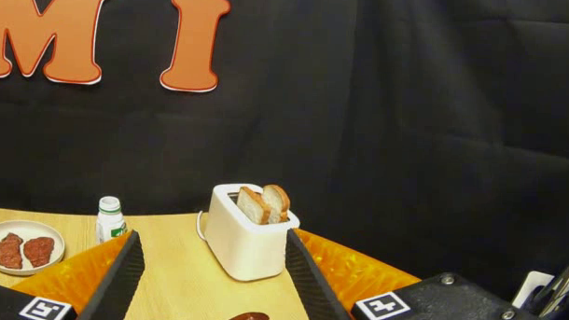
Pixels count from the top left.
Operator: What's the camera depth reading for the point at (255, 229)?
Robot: By my estimate, the point at (255, 229) is 47.7 cm from the camera.
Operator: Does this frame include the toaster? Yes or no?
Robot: Yes
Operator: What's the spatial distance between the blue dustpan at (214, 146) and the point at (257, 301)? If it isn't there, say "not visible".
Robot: not visible
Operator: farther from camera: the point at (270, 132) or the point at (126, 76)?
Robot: Of the point at (270, 132) and the point at (126, 76), the one with the larger depth is the point at (270, 132).
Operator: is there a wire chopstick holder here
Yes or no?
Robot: No
